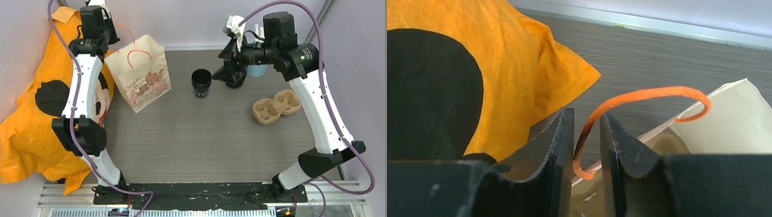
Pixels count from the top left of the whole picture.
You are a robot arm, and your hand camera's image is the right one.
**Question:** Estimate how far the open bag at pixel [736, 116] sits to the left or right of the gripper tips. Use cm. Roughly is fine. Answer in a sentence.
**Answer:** The lateral move that lines the hand up with the open bag at pixel [736, 116] is 12 cm right.

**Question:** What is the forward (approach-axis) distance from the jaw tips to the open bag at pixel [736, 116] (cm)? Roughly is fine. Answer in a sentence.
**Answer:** The forward offset of the open bag at pixel [736, 116] from the gripper's fingertips along the approach axis is 5 cm.

